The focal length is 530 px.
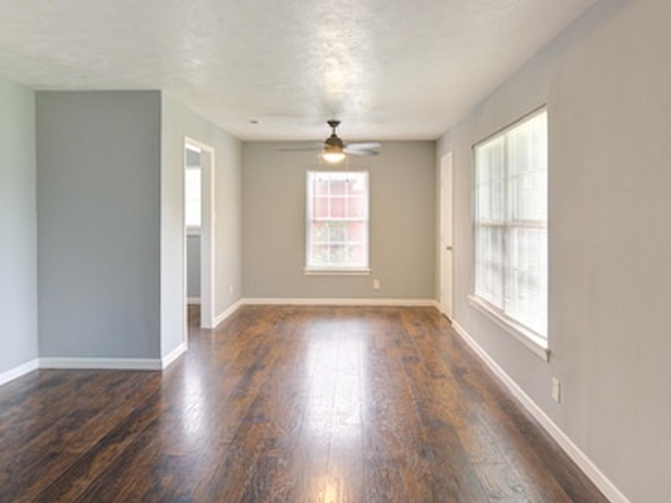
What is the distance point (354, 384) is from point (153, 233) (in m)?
2.18

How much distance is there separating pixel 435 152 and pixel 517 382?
445cm

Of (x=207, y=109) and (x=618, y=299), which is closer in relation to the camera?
(x=618, y=299)

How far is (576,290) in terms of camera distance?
3001 mm

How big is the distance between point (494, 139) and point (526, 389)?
7.24ft

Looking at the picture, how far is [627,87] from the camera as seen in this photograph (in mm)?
2357

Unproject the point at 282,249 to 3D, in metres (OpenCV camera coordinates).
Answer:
(-0.80, -0.05, 7.98)

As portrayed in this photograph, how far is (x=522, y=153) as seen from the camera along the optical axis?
415cm

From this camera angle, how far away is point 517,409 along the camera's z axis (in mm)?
3835

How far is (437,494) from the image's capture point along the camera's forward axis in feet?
8.84

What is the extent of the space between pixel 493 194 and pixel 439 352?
1659 mm

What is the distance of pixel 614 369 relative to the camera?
2586mm

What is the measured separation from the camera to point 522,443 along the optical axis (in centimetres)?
329

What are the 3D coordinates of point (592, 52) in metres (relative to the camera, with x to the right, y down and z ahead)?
(1.34, -1.04, 2.69)

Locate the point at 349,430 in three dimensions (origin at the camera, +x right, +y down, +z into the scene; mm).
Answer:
(86, 1121, 3463)

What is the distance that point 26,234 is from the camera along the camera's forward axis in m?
4.58

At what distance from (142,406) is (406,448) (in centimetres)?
194

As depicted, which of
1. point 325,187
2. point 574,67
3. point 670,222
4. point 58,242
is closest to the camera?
point 670,222

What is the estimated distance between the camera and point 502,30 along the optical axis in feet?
9.99

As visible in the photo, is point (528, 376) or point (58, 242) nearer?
point (528, 376)

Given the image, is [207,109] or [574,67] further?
[207,109]

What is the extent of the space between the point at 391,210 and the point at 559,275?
188 inches

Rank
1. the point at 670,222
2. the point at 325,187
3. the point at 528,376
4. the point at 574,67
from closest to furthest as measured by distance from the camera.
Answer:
the point at 670,222 < the point at 574,67 < the point at 528,376 < the point at 325,187
